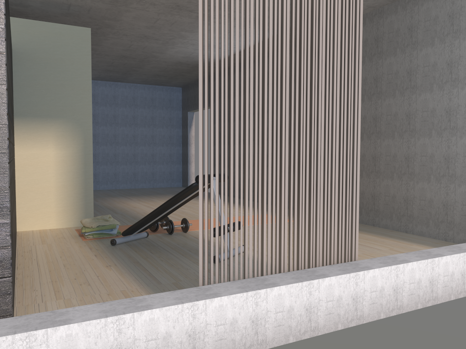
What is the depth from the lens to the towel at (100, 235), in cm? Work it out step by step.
Edges: (84, 237), (121, 233)
Real span across the view ≈ 42.1 cm
Span in pixels = √((121 - 84)² + (237 - 233)²) = 37 px
Focal length ≈ 400 px
Distance = focal length × real span / span in pixels = 400 × 42.1 / 37 = 455.1 cm
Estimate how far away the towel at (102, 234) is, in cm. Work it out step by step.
Edges: (84, 236), (121, 232)
Real span across the view ≈ 43.1 cm
Span in pixels = √((121 - 84)² + (236 - 232)²) = 37 px
Distance = focal length × real span / span in pixels = 400 × 43.1 / 37 = 465.9 cm
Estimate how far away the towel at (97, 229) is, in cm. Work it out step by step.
Edges: (81, 230), (117, 227)
Real span across the view ≈ 41.2 cm
Span in pixels = √((117 - 81)² + (230 - 227)²) = 36 px
Distance = focal length × real span / span in pixels = 400 × 41.2 / 36 = 457.8 cm
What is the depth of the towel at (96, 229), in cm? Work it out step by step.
Edges: (81, 229), (115, 226)
Real span across the view ≈ 39.5 cm
Span in pixels = √((115 - 81)² + (229 - 226)²) = 34 px
Distance = focal length × real span / span in pixels = 400 × 39.5 / 34 = 464.7 cm
